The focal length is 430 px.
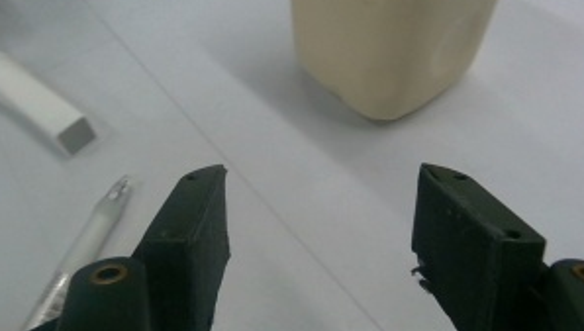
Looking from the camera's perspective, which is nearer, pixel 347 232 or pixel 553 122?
pixel 347 232

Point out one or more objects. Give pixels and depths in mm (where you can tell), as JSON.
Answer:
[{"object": "clear pen", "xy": [89, 241]}, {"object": "short white block", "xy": [30, 102], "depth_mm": 224}, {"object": "beige cup", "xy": [396, 18], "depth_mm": 168}]

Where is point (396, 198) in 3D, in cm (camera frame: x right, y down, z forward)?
(4.9, 1.6, 20.0)

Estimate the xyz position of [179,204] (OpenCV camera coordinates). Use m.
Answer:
(-0.022, 0.008, 0.083)

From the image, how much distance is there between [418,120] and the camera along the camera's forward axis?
0.227 meters

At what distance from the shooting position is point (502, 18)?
0.273 m

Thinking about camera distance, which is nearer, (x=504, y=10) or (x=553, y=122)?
(x=553, y=122)

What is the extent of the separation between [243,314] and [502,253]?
124mm

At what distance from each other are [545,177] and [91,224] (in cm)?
21.5

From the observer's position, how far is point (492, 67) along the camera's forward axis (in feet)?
0.813

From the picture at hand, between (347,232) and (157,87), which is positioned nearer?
(347,232)

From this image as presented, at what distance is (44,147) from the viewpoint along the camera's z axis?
230 millimetres

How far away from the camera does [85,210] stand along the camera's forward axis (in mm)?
205

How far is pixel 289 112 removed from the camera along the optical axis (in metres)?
0.236

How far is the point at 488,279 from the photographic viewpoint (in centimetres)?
7.3

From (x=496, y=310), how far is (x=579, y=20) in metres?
0.267

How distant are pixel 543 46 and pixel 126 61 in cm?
25.6

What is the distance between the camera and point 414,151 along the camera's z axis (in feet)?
0.707
